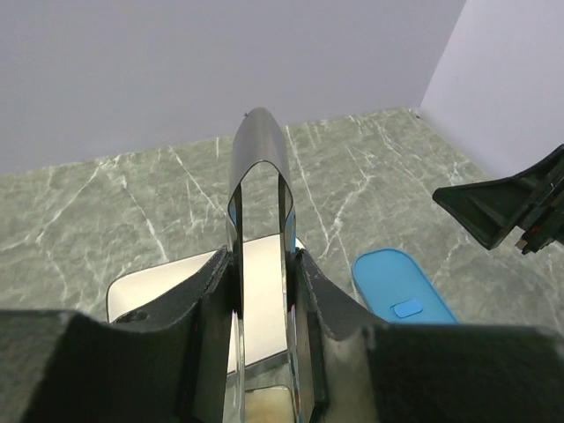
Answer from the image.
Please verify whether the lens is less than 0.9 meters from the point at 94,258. Yes
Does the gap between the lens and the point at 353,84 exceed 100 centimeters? No
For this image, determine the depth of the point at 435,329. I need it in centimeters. About 3.4 centimeters
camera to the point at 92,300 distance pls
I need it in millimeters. About 413 millimeters
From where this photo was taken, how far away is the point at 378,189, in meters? About 0.621 meters
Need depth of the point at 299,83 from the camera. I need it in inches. About 26.4 inches
